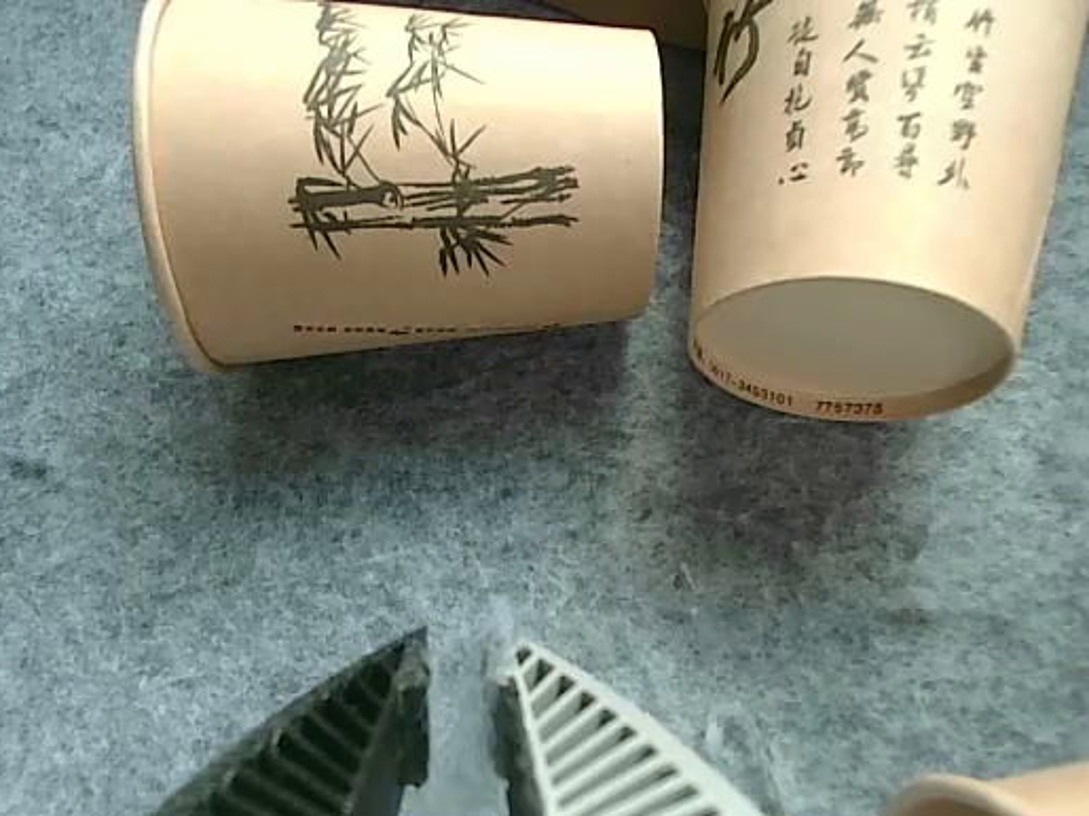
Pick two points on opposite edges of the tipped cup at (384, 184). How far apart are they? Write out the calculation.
True span ≈ 8.7 cm
Edges: (138, 184), (662, 184)
Apparent span = 662 - 138 = 524 px
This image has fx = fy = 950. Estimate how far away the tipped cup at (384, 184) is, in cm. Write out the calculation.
Distance = focal length · true span / apparent span = 950 · 8.7 / 524 = 15.8 cm
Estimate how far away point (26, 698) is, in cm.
19.3
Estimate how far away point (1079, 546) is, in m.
0.174
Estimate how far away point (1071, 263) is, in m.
0.197
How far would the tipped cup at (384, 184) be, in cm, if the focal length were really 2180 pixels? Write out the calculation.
Distance = focal length · true span / apparent span = 2180 · 8.7 / 524 = 36.2 cm
